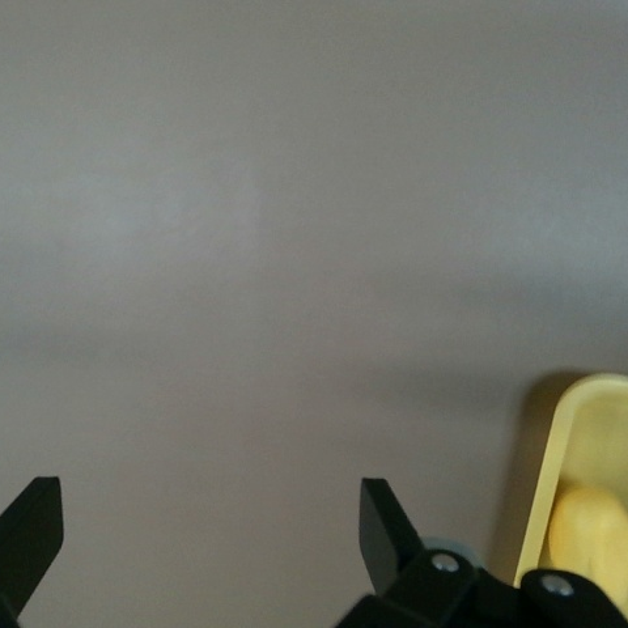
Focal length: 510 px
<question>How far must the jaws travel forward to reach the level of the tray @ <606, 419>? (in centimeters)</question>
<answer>25.0 cm</answer>
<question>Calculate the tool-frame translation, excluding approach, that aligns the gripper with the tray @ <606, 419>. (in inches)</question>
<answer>right: 12.2 in, down: 1.7 in</answer>
